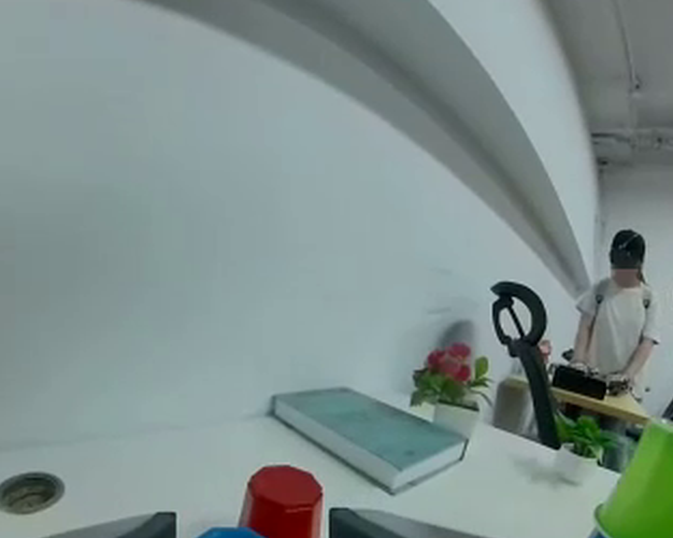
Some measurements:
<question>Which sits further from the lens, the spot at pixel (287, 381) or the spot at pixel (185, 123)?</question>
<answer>the spot at pixel (287, 381)</answer>
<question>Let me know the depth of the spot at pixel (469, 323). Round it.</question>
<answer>1.03 m</answer>
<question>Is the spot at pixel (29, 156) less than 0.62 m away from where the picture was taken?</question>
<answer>yep</answer>
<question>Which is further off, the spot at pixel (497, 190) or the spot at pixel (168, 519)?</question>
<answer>the spot at pixel (497, 190)</answer>
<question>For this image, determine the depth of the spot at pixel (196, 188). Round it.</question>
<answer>0.39 m</answer>
